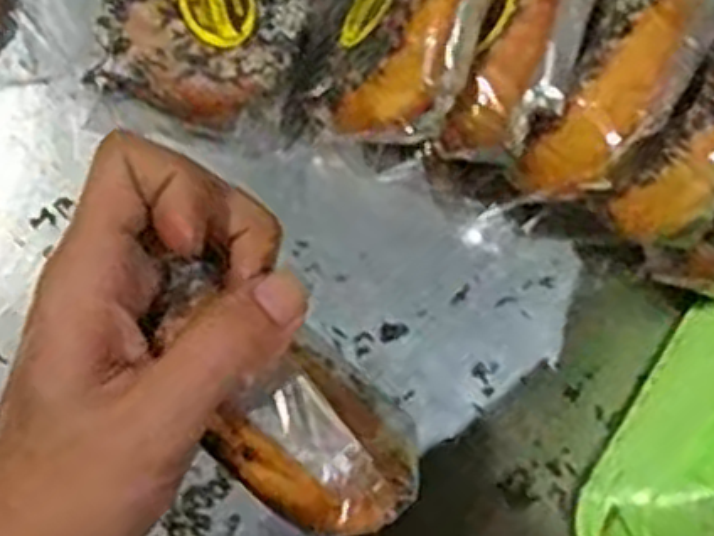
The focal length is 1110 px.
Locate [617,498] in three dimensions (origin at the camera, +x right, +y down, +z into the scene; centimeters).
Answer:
(9.9, 8.9, 45.7)

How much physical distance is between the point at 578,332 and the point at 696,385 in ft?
0.191

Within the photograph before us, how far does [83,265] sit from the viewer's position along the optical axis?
0.291 meters

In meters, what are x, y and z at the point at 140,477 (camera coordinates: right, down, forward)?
(-0.056, 0.054, 0.284)

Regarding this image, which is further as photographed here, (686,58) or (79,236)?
(686,58)

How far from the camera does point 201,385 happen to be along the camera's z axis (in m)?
0.284

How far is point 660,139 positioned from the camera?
429 millimetres

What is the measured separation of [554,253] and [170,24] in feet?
0.631

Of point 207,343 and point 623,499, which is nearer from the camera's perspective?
point 207,343

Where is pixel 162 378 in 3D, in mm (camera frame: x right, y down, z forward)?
(-50, 29, 283)

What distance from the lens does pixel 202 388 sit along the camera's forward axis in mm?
285

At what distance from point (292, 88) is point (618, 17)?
0.441ft

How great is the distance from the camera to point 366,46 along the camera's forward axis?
17.20 inches

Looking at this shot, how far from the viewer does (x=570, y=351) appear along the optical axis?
1.610ft

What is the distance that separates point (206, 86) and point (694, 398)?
22.6 cm

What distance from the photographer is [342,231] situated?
495 millimetres

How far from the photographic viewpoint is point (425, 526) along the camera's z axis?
0.482 meters

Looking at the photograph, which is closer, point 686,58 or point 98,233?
point 98,233

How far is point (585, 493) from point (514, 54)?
7.11 inches

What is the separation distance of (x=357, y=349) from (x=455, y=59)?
0.435ft

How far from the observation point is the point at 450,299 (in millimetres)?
494
